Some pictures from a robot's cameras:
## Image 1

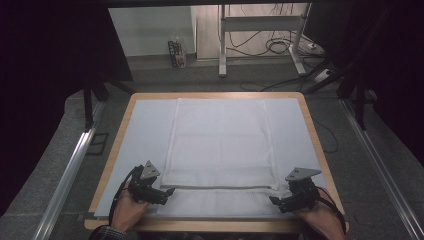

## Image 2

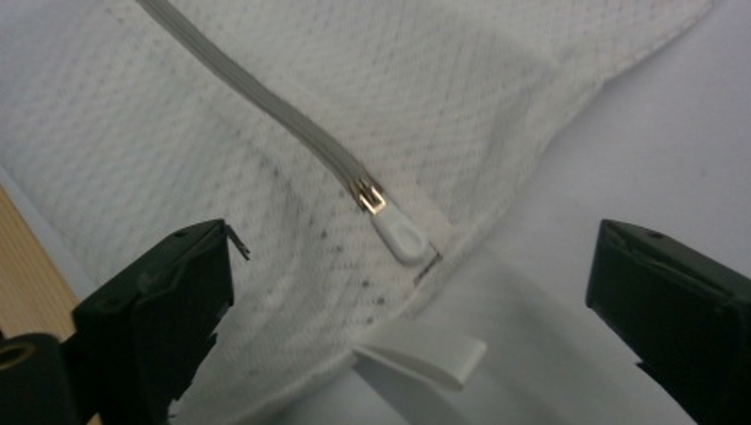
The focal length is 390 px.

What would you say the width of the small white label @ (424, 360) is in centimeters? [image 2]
1.3 cm
